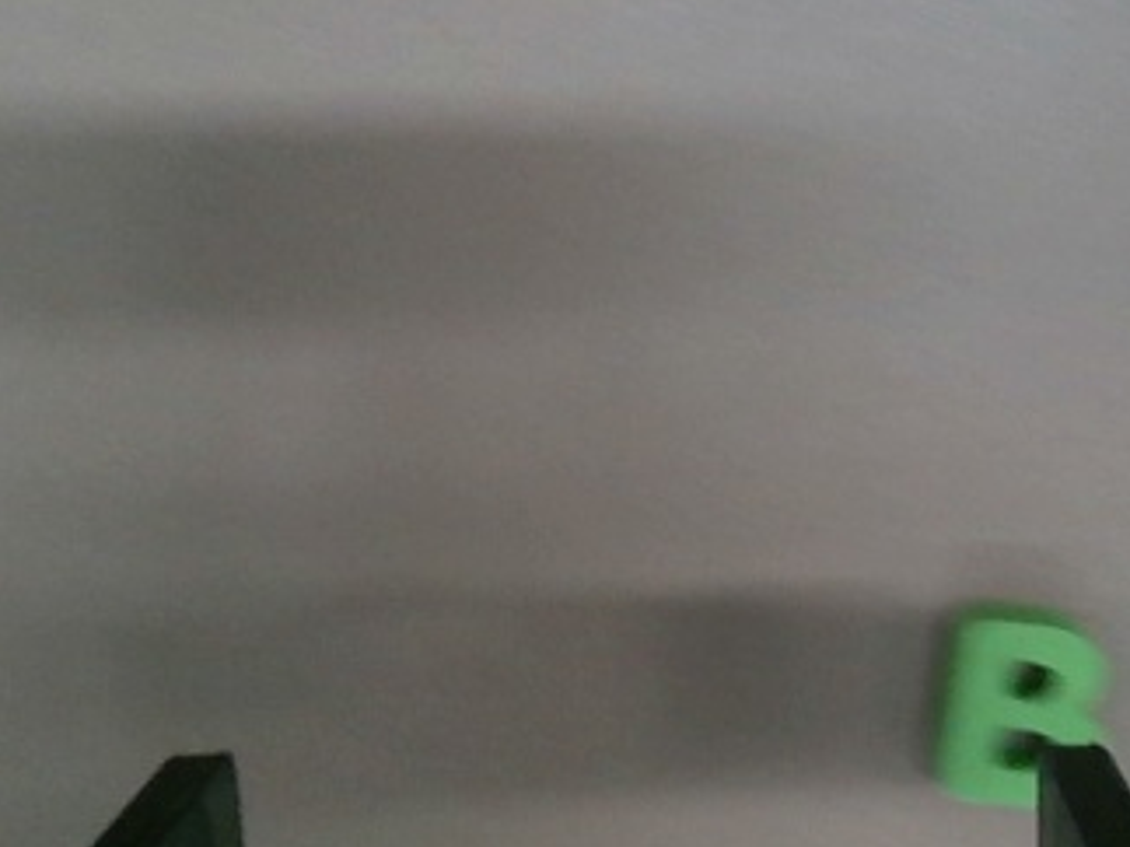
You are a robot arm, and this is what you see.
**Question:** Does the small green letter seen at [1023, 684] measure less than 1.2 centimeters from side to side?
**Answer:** No.

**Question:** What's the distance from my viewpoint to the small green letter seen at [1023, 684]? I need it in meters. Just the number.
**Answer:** 0.215

